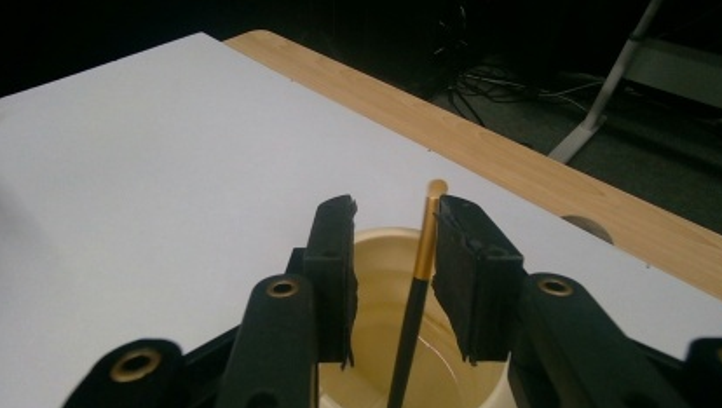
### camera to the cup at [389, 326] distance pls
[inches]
8.6 in.

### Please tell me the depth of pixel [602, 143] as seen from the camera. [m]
It's 1.487 m away.

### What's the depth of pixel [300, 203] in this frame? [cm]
31.8 cm, roughly.

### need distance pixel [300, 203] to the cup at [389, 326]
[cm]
I'd say 13.9 cm.

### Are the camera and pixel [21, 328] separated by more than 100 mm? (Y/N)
Y

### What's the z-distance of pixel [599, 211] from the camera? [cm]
I'd estimate 34.6 cm.

